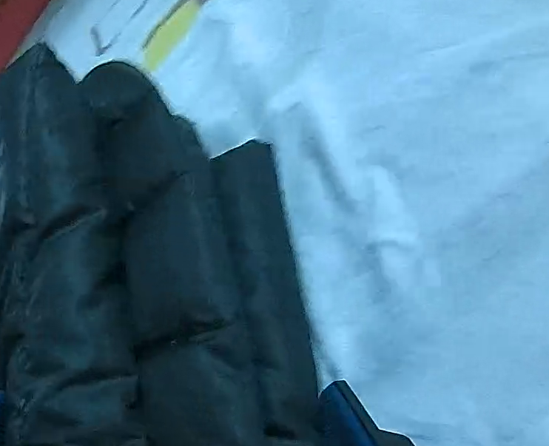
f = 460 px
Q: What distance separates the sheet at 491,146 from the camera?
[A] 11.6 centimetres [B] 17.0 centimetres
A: A
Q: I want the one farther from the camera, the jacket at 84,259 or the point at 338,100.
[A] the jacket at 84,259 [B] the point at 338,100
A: B
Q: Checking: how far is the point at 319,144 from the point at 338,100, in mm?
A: 19 millimetres
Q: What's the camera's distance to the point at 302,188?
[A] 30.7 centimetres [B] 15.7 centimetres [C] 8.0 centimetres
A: B
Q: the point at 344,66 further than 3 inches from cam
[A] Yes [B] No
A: A
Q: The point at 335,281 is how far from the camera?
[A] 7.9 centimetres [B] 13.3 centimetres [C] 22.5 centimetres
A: B
